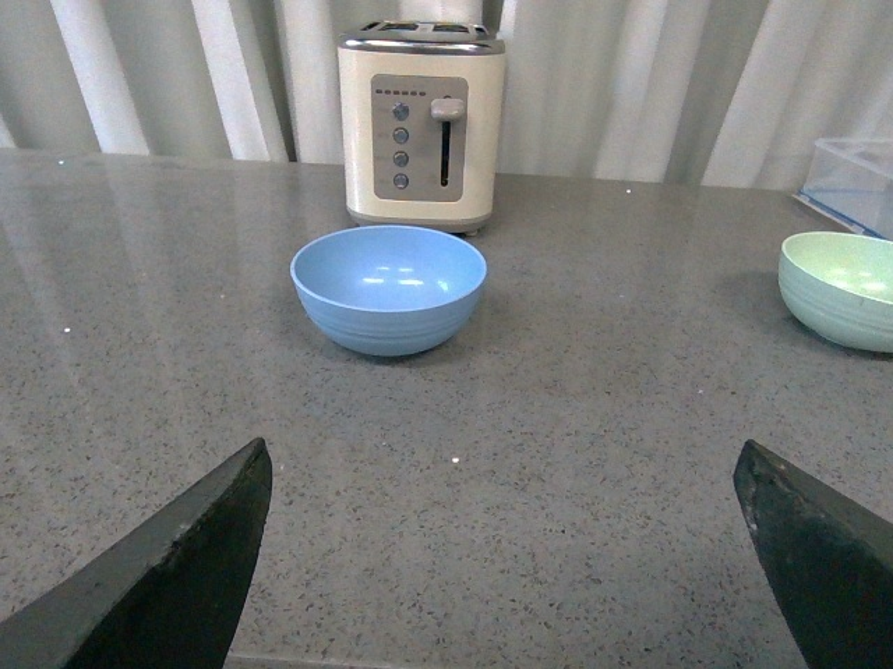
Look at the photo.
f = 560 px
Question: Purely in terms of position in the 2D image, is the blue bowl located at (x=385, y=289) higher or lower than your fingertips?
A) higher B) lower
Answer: A

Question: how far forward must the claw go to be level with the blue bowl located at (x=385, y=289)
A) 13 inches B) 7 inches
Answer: A

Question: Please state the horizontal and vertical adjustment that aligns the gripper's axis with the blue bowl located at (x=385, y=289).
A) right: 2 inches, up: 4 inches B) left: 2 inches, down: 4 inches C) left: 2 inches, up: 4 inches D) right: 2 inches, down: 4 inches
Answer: B

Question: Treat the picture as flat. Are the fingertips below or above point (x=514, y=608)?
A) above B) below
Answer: A

